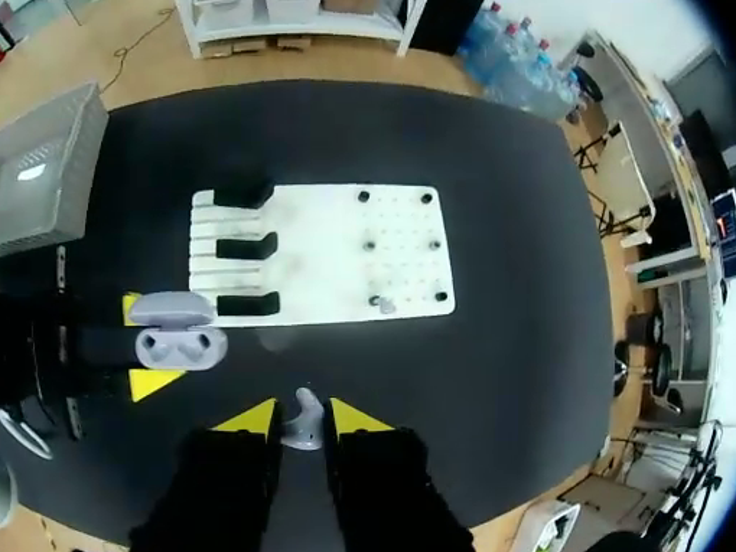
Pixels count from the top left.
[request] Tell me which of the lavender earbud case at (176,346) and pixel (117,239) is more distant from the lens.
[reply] pixel (117,239)
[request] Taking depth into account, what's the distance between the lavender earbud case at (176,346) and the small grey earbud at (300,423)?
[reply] 8.3 cm
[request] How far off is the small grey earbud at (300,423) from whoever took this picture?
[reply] 9.8 cm
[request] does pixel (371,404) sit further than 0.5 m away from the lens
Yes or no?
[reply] no
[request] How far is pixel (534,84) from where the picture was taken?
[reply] 115.5 cm
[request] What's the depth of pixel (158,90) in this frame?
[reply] 106.8 cm
